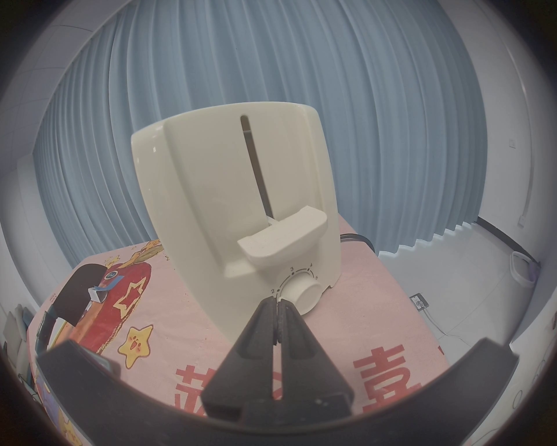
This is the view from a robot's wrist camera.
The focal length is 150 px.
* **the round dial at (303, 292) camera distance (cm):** 9.2
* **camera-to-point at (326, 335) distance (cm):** 10.1
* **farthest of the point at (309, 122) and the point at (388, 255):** point at (388, 255)
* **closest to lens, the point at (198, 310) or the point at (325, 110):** point at (198, 310)
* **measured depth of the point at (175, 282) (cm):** 19.6
